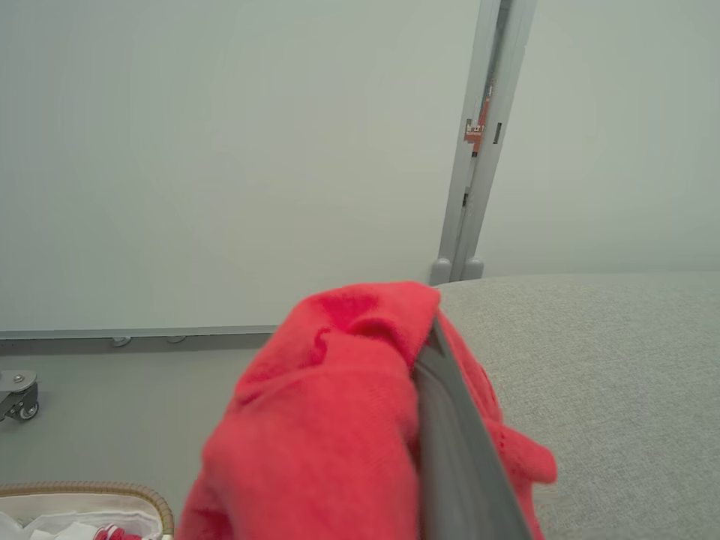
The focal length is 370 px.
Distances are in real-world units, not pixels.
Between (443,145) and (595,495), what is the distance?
544mm

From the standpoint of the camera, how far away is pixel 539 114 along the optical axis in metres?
0.610

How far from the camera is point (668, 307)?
15.15 inches

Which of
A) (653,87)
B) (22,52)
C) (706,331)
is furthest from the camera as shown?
(653,87)

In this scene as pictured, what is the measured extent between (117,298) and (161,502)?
43.8 centimetres

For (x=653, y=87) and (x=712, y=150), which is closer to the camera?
(x=653, y=87)

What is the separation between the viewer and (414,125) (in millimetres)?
605

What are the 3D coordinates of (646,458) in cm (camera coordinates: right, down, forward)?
(19.3, 12.8, 22.8)

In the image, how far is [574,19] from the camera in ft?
1.765

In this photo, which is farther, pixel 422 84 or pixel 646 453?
pixel 422 84

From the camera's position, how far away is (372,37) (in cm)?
53.6

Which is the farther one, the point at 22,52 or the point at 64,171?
the point at 64,171

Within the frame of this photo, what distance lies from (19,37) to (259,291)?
1.645 ft

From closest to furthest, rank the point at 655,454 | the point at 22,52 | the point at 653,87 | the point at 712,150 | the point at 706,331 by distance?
the point at 655,454 → the point at 706,331 → the point at 22,52 → the point at 653,87 → the point at 712,150

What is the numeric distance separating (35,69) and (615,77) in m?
0.889

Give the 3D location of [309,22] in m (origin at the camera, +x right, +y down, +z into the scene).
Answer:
(-0.071, -0.352, 0.520)

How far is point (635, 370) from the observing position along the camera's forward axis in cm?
29.9

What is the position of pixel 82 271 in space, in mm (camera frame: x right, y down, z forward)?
(-491, 3, 681)

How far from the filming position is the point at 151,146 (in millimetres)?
587

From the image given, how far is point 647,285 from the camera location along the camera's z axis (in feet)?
1.428

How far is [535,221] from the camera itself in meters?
0.714

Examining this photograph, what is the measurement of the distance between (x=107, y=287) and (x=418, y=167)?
60.7 centimetres

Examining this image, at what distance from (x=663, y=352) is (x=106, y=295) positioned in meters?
0.849
